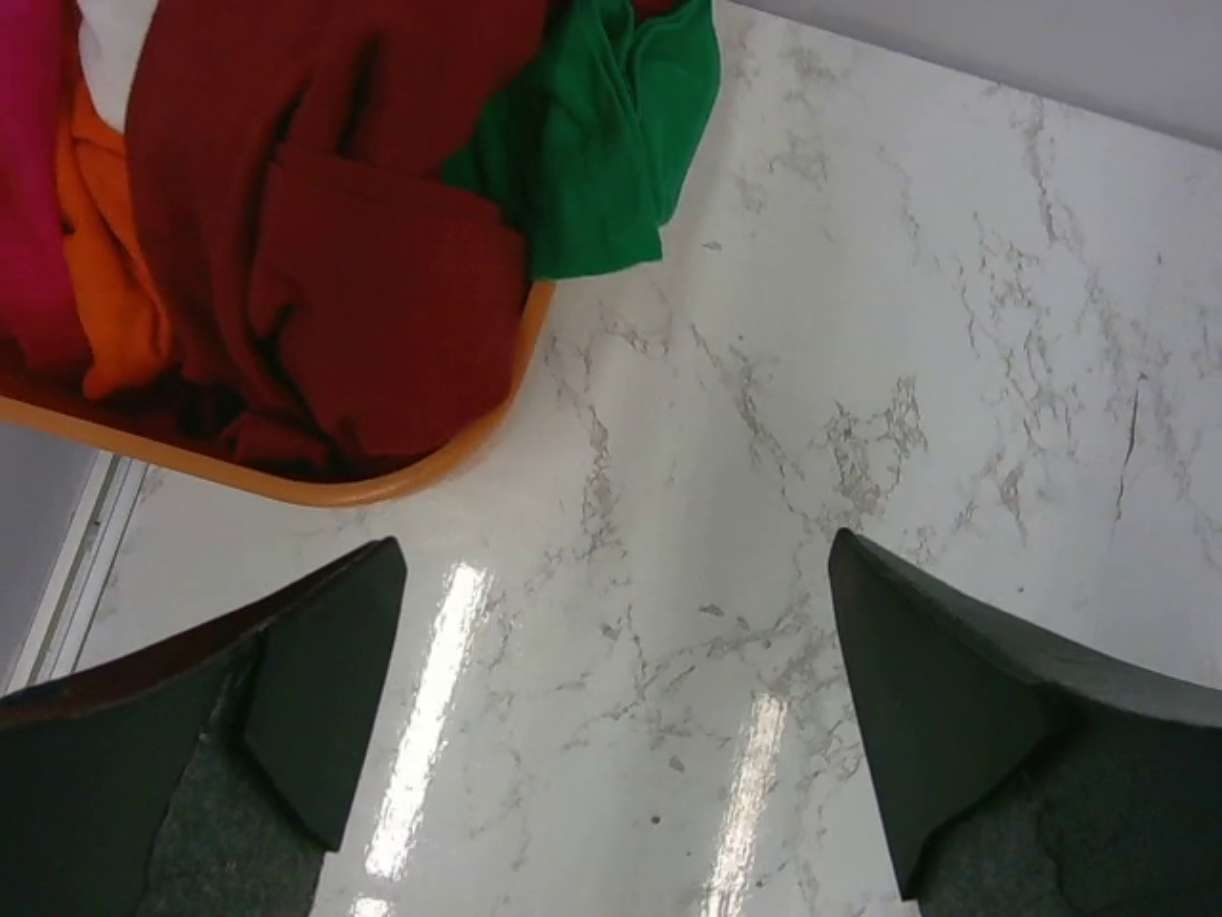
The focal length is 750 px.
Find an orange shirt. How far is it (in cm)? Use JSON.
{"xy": [107, 251], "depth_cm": 29.6}
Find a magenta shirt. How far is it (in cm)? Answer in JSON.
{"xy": [31, 172], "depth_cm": 28.0}
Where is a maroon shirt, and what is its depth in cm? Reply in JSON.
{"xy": [323, 209], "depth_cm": 20.2}
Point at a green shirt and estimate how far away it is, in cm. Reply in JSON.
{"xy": [592, 136], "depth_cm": 26.4}
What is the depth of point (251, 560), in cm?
43.5
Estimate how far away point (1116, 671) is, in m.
0.082
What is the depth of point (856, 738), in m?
0.445
